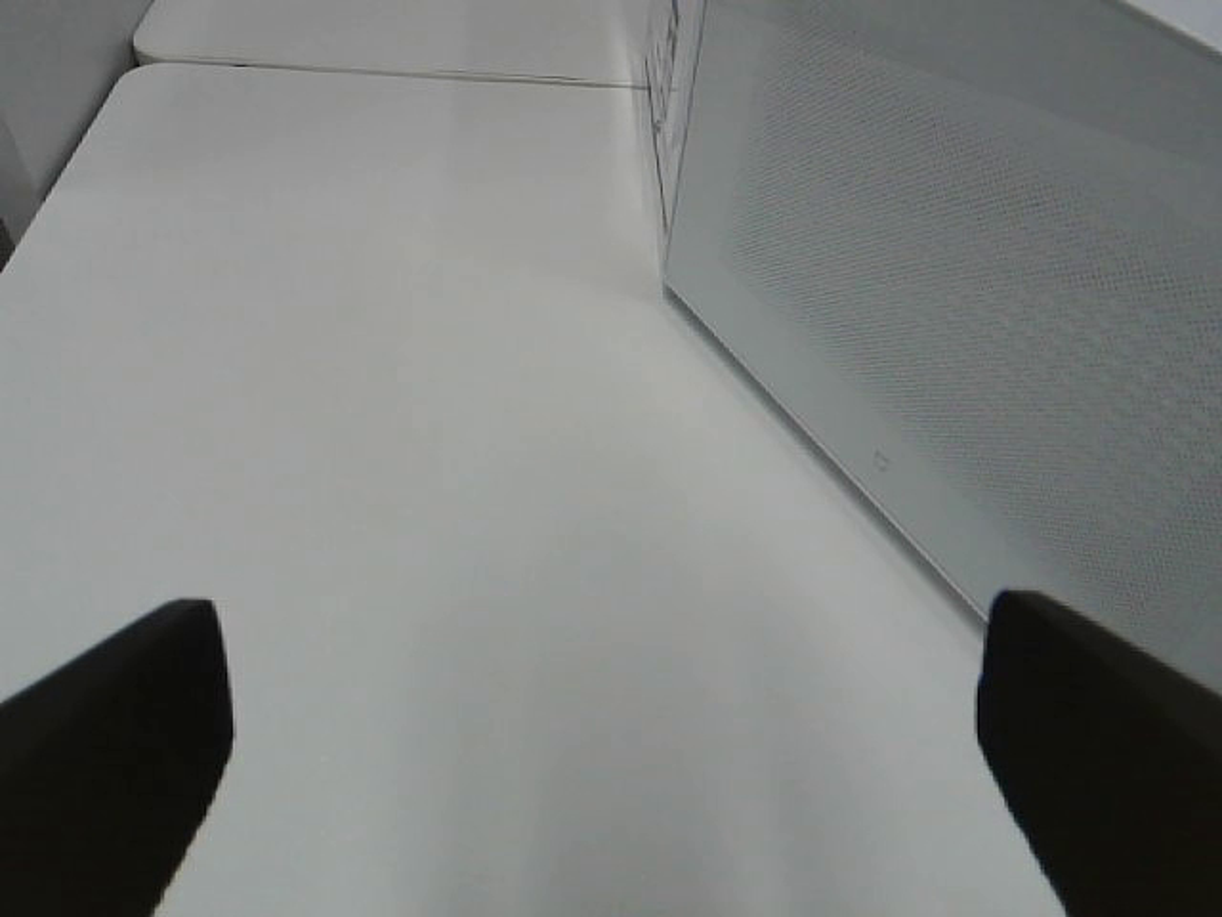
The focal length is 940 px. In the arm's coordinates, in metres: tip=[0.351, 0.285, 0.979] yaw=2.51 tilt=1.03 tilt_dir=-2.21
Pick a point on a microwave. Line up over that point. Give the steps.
Microwave: at (955, 287)
Spot straight below the gripper: below the image
Error right in the image ≈ 0.124 m
Error up in the image ≈ 0.186 m
Image right, in the arm's axes = (cos(yaw), sin(yaw)) = (cos(2.51), sin(2.51)) = (-0.807, 0.590)
Image up, in the arm's axes = (-sin(yaw), cos(yaw)) = (-0.590, -0.807)
Move = error right * image right + error up * image up = 0.124 * (-0.807, 0.590) + 0.186 * (-0.590, -0.807) = (-0.210, -0.077) m
Goal = tip + move = (0.351, 0.285) + (-0.210, -0.077) = (0.141, 0.208) m
Length of the move = sqrt((-0.210)^2 + (-0.077)^2) = 0.224 m
Already lined up (within 0.02 m)? 0.224 >= 0.02, so no
